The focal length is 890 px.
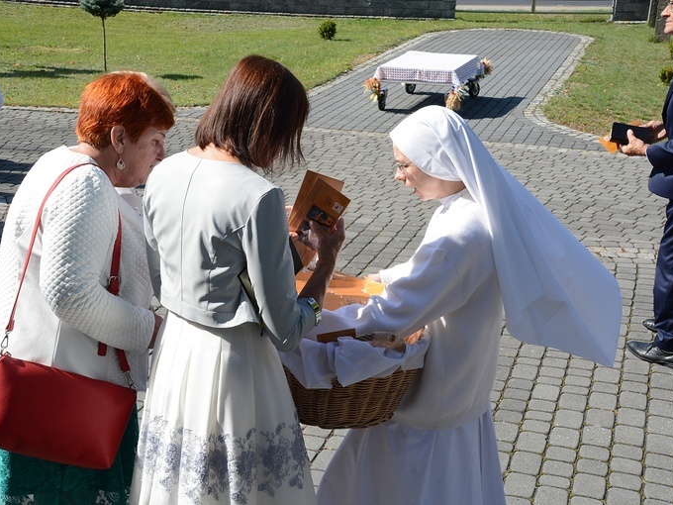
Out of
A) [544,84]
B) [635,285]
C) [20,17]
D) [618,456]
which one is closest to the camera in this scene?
[618,456]

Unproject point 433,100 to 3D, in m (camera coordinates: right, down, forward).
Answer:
(1.76, -2.75, 16.05)

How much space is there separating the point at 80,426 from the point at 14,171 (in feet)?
27.3

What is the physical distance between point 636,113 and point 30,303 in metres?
13.4

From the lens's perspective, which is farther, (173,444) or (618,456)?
(618,456)

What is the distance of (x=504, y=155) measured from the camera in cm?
1204

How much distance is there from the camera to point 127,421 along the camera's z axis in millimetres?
2962

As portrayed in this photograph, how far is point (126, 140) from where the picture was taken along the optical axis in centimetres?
298

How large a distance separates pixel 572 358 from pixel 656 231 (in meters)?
3.28

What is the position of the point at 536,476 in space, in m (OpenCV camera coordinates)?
(1.02, 1.14, 4.51)

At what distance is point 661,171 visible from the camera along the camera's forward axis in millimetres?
5570

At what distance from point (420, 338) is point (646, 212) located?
23.0 feet

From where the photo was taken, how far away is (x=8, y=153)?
1131 centimetres

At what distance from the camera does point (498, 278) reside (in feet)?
9.77

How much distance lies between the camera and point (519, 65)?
19179mm

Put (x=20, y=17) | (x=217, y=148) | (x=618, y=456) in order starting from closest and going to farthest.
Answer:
(x=217, y=148)
(x=618, y=456)
(x=20, y=17)

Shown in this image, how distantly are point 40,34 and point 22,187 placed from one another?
72.7ft

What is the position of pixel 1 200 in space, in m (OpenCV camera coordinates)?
(-3.51, -0.55, 9.26)

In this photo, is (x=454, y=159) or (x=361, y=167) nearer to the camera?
(x=454, y=159)

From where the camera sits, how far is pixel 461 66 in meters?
14.9

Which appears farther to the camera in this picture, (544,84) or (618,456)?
(544,84)

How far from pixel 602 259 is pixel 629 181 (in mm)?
3249

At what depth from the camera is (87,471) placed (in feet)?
10.0
